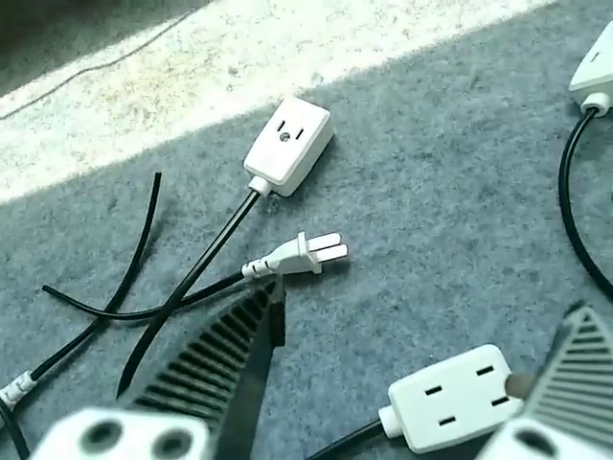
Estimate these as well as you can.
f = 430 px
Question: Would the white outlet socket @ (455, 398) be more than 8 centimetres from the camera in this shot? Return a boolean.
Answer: True

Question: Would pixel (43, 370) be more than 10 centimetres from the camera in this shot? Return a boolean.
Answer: True

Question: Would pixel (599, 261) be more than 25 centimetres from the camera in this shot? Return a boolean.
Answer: False

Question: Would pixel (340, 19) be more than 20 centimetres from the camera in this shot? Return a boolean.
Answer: True

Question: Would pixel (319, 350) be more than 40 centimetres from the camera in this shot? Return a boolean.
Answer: False

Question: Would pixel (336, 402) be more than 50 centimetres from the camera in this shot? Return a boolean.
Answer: False

